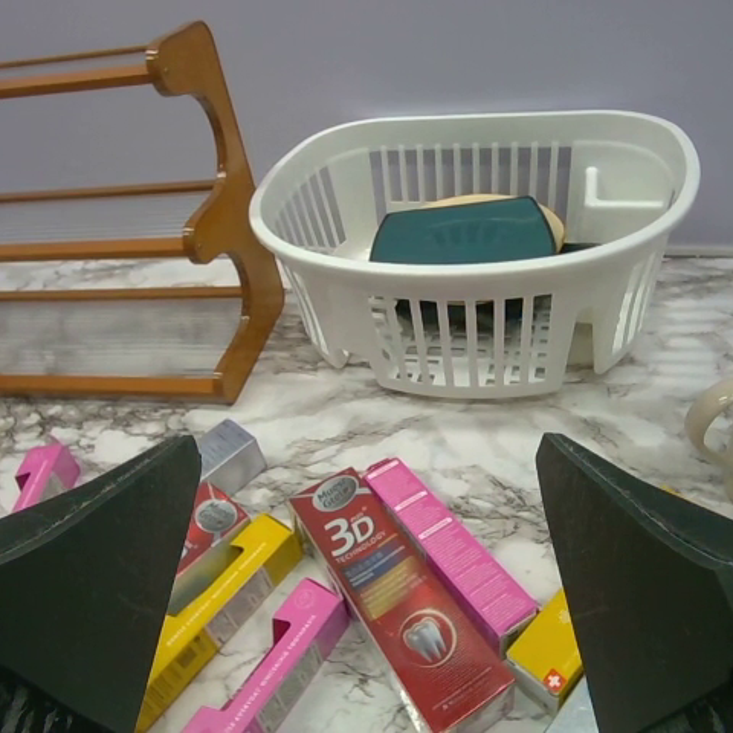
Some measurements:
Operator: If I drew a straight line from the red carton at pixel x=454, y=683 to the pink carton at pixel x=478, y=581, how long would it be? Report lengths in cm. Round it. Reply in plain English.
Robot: The estimated distance from the pink carton at pixel x=478, y=581 to the red carton at pixel x=454, y=683 is 7 cm.
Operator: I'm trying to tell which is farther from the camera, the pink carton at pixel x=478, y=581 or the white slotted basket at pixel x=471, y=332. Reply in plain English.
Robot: Measured from the camera, the farther of the pink carton at pixel x=478, y=581 and the white slotted basket at pixel x=471, y=332 is the white slotted basket.
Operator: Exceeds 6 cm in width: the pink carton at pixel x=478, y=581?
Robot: No.
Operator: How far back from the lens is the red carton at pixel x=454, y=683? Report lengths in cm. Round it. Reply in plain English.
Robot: By my estimate, the red carton at pixel x=454, y=683 is 33 cm from the camera.
